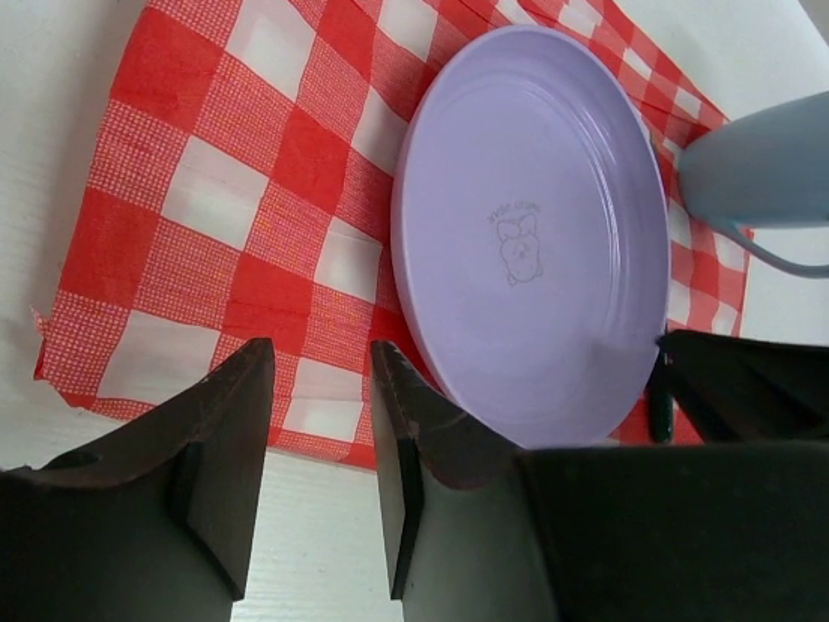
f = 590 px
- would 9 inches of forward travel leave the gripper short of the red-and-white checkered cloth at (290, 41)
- No
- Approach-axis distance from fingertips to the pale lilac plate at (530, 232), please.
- Around 5.0 inches
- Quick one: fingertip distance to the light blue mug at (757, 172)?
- Around 13.3 inches
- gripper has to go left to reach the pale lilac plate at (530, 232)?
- No
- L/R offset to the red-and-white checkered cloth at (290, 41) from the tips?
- Left: 0.6 inches
